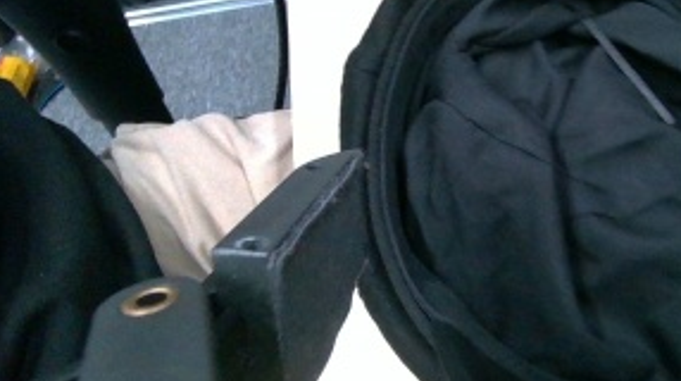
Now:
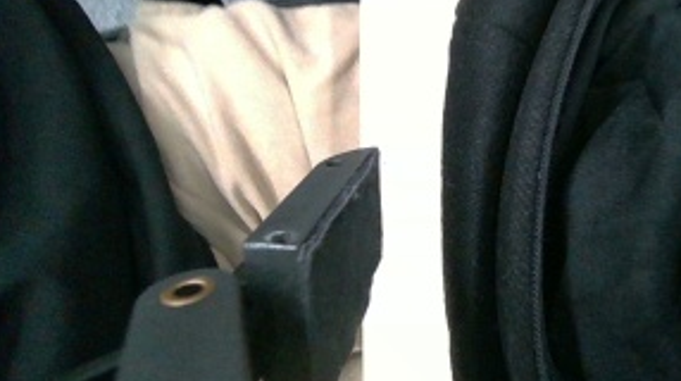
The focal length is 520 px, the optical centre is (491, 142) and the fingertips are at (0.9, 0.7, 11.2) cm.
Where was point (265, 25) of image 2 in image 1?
[223, 127]
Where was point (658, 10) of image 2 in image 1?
[448, 54]
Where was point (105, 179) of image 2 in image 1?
[102, 239]
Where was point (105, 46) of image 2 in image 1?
[97, 158]
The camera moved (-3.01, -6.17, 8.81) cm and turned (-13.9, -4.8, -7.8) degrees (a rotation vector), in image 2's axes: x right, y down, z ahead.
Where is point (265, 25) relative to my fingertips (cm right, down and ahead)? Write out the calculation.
Same point in image 1: (223, 127)
Lens distortion: small
Corrected for the turn = (223, 127) rotated by (13.9, 4.8, 7.8) degrees = (279, -34)
Shift in y = -34 - 25 = -59 px
Pixels from centre = -34 - 142 = -176 px
Depth = (focal length * move down - pixels from centre * move ahead) / shift = (520 * (-6.17) - (-176) * 8.81) / (-59) = (-3208.4 - (-1550.56)) / (-59) = -1657.84 / (-59) = 28.1 cm
Right of the camera = (x - centre x) * depth / focal length = (265 - 491) * 28.1 / 520 = -12.2 cm
Down from the camera = (y - centre y) * depth / focal length = (25 - 142) * 28.1 / 520 = -6.3 cm
From the fingertips = (right, down, depth) - fingertips = (-12.2, -6.3, 28.1) - (0.9, 0.7, 11.2) = (-13.1, -7.0, 16.9) cm
Between the fingers? no
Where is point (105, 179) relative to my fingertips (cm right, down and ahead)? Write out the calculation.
Same point in image 1: (102, 239)
Lens distortion: small
Corrected for the turn = (102, 239) rotated by (13.9, 4.8, 7.8) degrees = (167, 63)
Shift in y = 63 - 179 = -116 px
Pixels from centre = 63 - 142 = -79 px
Depth = (focal length * move down - pixels from centre * move ahead) / shift = (520 * (-6.17) - (-79) * 8.81) / (-116) = (-3208.4 - (-695.99)) / (-116) = -2512.41 / (-116) = 21.7 cm
Right of the camera ~ -16.3 cm
Down from the camera ~ 1.6 cm
From the fingertips = (right, down, depth) - fingertips = (-16.3, 1.6, 21.7) - (0.9, 0.7, 11.2) = (-17.2, 0.9, 10.5) cm
Between the fingers? no
